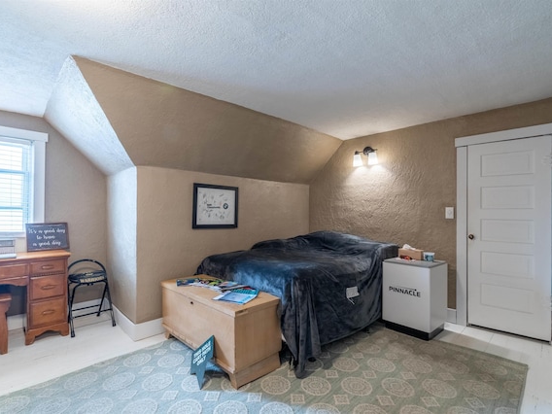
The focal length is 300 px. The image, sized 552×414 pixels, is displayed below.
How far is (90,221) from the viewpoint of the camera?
342cm

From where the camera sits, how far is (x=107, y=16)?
5.09 feet

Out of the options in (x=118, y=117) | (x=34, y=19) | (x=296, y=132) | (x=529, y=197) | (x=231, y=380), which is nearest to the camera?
(x=34, y=19)

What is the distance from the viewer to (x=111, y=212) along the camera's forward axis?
3.34 metres

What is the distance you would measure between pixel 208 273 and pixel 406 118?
270 centimetres

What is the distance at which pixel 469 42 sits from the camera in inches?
72.8

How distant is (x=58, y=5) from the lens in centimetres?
147

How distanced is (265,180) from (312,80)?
1835mm

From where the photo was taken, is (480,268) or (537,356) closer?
(537,356)

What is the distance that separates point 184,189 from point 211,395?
1.95 m

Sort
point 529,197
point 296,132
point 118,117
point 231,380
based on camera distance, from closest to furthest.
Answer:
point 231,380
point 118,117
point 529,197
point 296,132

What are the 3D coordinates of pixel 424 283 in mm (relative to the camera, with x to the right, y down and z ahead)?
(1355, 699, 2746)

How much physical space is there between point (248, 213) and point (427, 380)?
2462mm

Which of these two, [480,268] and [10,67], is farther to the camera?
[480,268]

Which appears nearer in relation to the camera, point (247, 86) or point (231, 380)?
point (231, 380)

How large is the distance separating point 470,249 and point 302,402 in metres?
2.38

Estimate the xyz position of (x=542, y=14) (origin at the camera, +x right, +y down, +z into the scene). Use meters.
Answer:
(1.40, -1.02, 1.59)

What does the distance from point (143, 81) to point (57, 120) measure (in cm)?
138

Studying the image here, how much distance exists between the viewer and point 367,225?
12.7 feet

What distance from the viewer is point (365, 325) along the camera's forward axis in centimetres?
280

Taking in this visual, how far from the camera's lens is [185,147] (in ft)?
9.56

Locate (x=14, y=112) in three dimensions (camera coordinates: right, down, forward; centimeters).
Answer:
(-268, -97, 297)

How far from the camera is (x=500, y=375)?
84.8 inches
